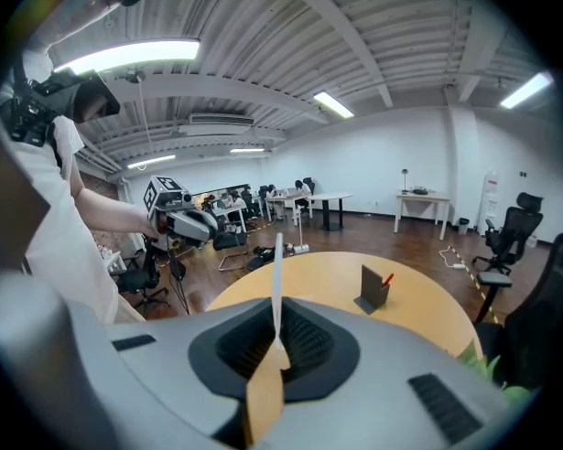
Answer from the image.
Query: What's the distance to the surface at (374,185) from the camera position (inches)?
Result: 122.4 in.
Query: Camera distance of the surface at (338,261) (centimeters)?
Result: 71.1 cm.
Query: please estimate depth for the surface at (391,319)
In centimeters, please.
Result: 32.7 cm.
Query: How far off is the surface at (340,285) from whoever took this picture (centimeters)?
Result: 53.7 cm.
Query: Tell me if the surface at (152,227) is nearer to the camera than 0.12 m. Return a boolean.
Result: False
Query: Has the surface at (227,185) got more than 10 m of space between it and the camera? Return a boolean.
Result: False
